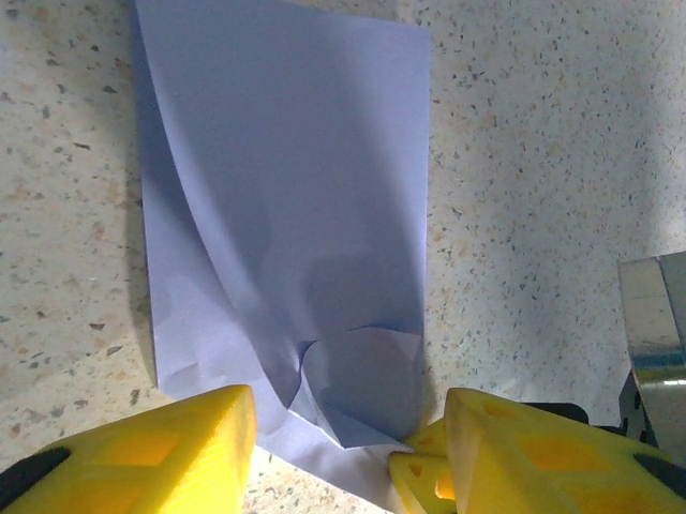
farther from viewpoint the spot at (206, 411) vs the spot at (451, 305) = spot at (451, 305)
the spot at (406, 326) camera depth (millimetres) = 161
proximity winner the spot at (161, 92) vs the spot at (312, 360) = spot at (161, 92)
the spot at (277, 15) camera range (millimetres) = 120
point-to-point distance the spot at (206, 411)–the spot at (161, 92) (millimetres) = 79
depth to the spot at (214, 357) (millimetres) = 121
